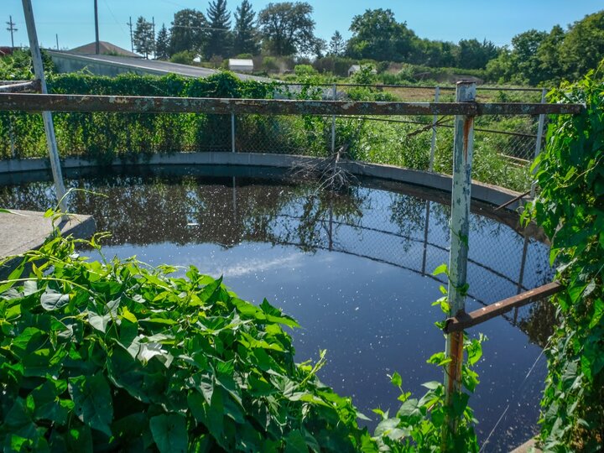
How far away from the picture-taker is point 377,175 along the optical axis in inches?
388

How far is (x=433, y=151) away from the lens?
29.3 ft

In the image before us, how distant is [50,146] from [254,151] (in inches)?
284

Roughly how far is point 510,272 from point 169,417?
5180 mm

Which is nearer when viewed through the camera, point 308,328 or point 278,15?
point 308,328

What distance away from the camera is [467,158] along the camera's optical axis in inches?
57.3

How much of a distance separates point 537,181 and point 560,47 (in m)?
33.1

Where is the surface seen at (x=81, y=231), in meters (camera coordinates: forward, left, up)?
(3.28, 1.40, -0.03)

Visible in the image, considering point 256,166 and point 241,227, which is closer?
point 241,227

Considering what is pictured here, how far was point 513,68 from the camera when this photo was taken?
39469 mm

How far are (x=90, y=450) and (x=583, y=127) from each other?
1778 mm

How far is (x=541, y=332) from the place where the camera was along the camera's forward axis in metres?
4.18

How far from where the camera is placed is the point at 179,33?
7262cm

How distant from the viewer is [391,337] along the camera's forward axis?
4.08 m

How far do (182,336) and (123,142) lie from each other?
1069cm

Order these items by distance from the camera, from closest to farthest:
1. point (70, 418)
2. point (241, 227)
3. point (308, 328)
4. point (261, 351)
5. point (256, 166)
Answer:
point (70, 418) → point (261, 351) → point (308, 328) → point (241, 227) → point (256, 166)

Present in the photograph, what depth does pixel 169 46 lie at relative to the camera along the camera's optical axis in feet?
246

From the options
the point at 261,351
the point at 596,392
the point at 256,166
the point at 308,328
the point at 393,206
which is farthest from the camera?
the point at 256,166

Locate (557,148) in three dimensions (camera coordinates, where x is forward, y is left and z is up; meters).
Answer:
(1.92, -0.95, 0.29)

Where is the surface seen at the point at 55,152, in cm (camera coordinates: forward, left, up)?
(433, 207, 62)

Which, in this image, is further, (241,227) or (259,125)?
(259,125)

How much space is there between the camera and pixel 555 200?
1952 mm

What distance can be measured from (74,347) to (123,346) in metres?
0.10
